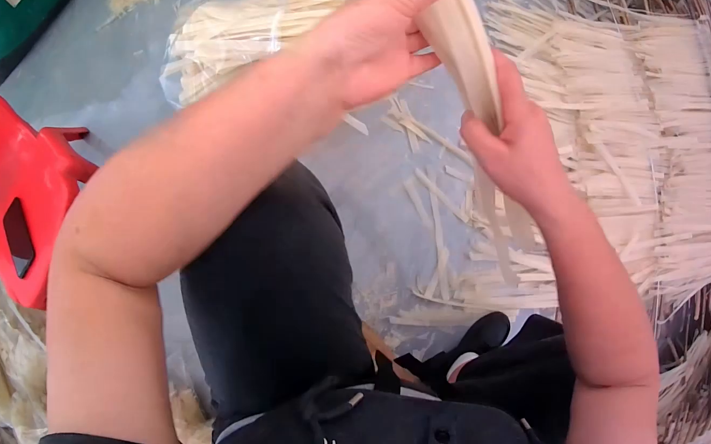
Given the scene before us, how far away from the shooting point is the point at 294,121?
184mm

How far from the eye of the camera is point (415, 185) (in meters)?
0.754

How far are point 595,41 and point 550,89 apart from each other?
292 mm

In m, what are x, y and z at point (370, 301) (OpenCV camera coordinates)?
(0.033, 0.179, 0.723)

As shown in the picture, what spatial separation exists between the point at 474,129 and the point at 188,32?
1.622 feet

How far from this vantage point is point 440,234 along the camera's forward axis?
0.748 m

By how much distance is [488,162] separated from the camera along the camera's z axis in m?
0.244

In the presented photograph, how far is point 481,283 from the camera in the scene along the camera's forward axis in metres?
0.734

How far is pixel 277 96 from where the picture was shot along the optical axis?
170 millimetres

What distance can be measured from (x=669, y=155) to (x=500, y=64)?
95.9cm

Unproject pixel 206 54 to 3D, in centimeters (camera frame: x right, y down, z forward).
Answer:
(-25.8, -27.5, 46.7)

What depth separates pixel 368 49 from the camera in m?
0.178

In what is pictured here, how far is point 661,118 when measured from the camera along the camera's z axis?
653 millimetres

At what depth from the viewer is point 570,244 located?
0.732ft

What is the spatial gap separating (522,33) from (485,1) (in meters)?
0.153

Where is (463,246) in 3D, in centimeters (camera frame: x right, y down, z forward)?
(25.3, 6.2, 75.0)
